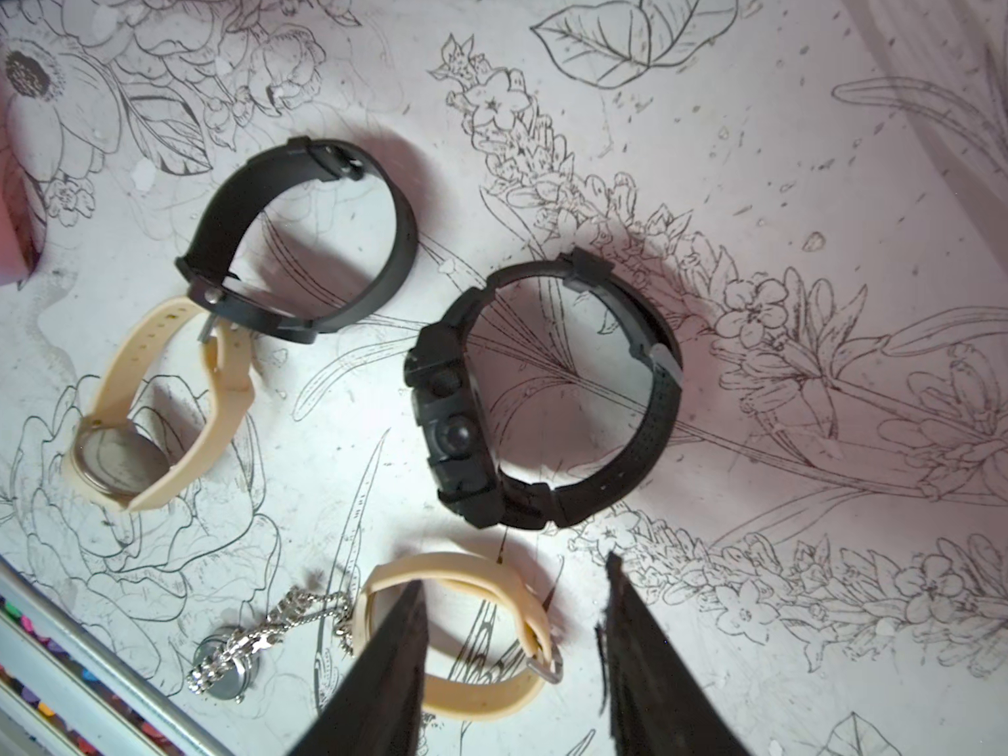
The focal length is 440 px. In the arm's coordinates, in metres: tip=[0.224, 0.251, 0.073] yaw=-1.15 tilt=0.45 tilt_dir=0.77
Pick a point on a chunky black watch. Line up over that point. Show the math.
Chunky black watch: pixel (481, 491)
Going straight down, the gripper lands at: (535, 540)
Error right in the picture ≈ -0.014 m
Error up in the picture ≈ 0.016 m
Picture right, in the arm's axes = (cos(yaw), sin(yaw)) = (cos(-1.15), sin(-1.15)) = (0.408, -0.913)
Picture up, in the arm's axes = (-sin(yaw), cos(yaw)) = (0.913, 0.408)
Move = error right · picture right + error up · picture up = -0.014 · (0.408, -0.913) + 0.016 · (0.913, 0.408) = (0.009, 0.019) m
Goal = tip + move = (0.224, 0.251) + (0.009, 0.019) = (0.233, 0.270) m
Length of the move = √(0.009² + 0.019²) = 0.021 m
Already lined up (within 0.02 m)? 0.021 ≥ 0.02, so no
